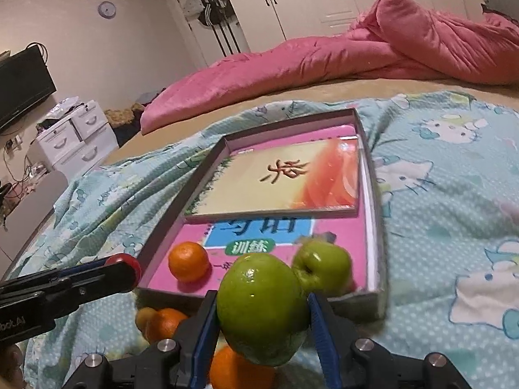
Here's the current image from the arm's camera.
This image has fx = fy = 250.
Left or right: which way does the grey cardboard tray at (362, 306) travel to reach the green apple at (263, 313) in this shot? left
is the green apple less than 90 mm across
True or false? true
